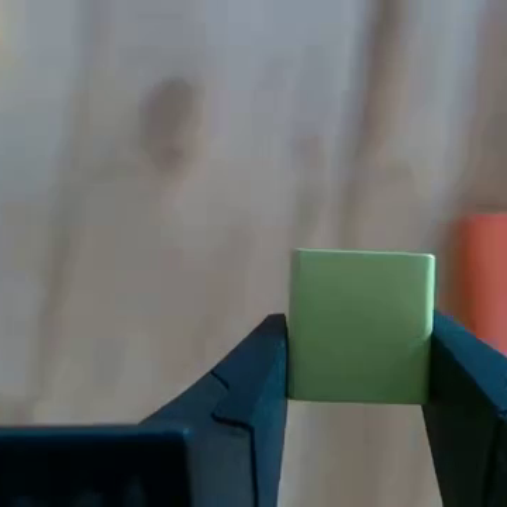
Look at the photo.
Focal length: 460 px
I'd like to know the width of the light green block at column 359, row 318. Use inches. 1.1
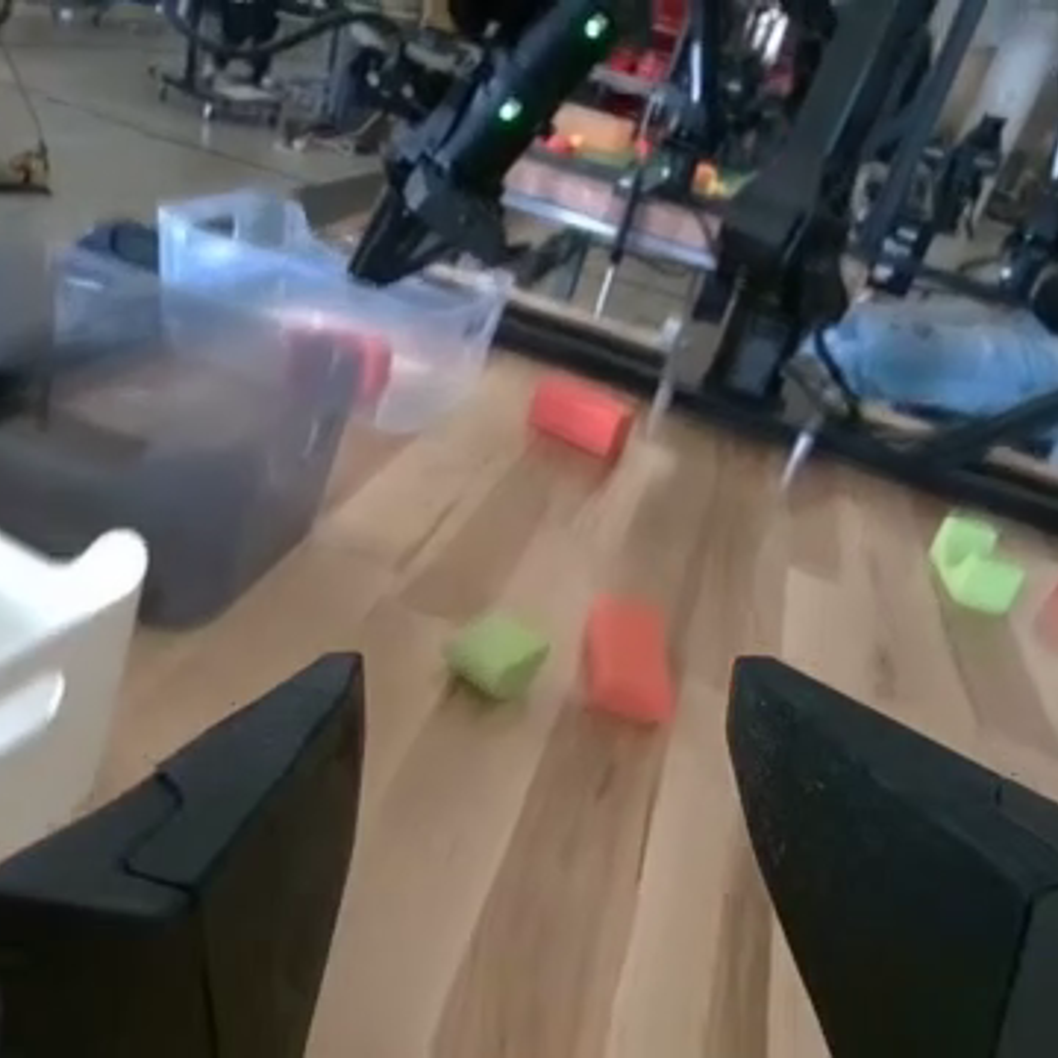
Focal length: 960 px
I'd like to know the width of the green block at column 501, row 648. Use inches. 1.3
